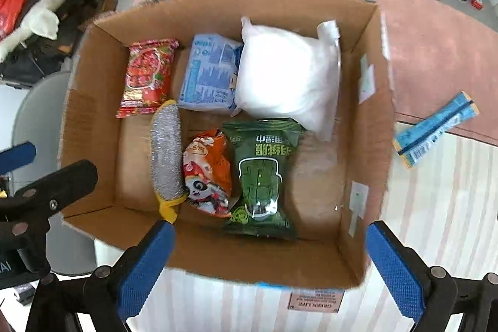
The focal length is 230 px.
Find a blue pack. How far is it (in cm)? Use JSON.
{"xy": [211, 76], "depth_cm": 24.9}
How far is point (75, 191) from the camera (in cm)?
8.2
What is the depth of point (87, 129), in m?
0.23
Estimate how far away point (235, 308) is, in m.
0.28
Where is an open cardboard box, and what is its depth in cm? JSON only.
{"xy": [368, 141], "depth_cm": 19.8}
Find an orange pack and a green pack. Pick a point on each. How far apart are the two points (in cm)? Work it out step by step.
Orange pack: at (207, 173), depth ≈ 22.6 cm
Green pack: at (261, 173), depth ≈ 22.4 cm
Difference in the image plane ≈ 5.5 cm
Depth difference = 22.6 - 22.4 = 0.2 cm
Total distance = √(difference in the image plane² + depth difference²) = √(5.5² + 0.2²) = 5.5 cm
